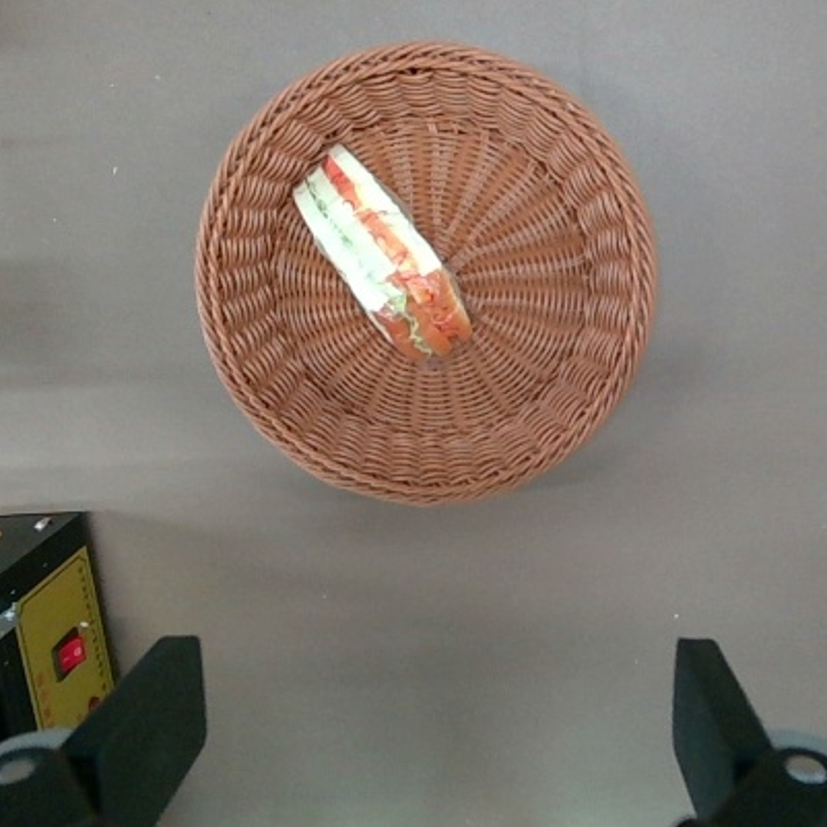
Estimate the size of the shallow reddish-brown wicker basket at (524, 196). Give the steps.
True size ≈ 29.0 cm
Opposite edges: (425, 44), (425, 502)
Size in the image = 502 − 44 = 458 px
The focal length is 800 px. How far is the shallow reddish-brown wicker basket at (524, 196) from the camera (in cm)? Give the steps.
Distance from the camera = focal length × true size ÷ size in the image = 800 × 29.0 ÷ 458 = 50.7 cm
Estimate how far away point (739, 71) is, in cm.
53.2
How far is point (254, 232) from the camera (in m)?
0.530
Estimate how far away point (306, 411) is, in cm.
55.4
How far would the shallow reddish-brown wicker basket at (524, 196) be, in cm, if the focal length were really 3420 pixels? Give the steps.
Distance from the camera = focal length × true size ÷ size in the image = 3420 × 29.0 ÷ 458 = 216.6 cm
